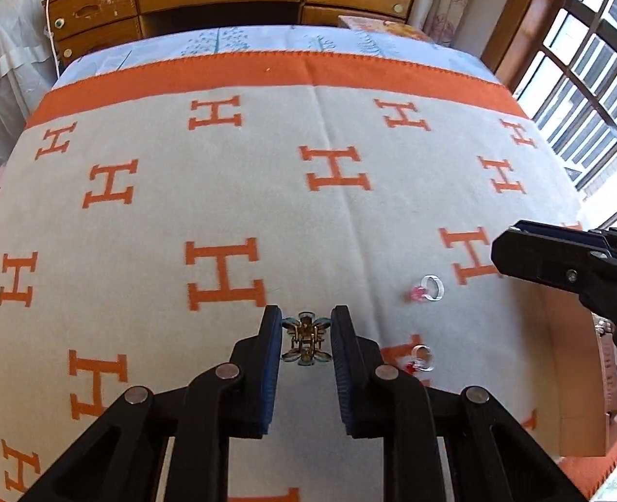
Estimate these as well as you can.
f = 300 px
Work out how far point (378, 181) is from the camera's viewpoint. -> The camera's distance to point (378, 181) comes out to 21.3 centimeters.
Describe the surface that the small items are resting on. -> They are on a cream cloth with an orange border and a repeating orange H pattern.
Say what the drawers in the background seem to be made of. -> Brown wood
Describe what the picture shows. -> A black gripper holds a small flower-shaped clip or ornament above a patterned cloth, with two small rings, an open box and another black gripper or arm to the right.
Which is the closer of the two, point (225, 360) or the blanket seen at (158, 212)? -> Looking at point (225, 360) and the blanket seen at (158, 212), the camera sits closer to point (225, 360).
